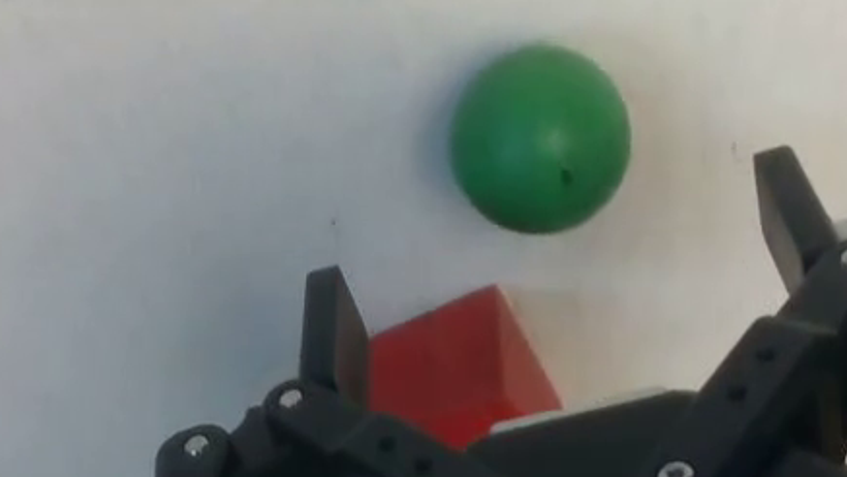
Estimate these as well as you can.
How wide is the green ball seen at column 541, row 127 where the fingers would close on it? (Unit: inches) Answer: 1.7 in
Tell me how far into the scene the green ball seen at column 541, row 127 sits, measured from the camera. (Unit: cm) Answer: 26.5 cm
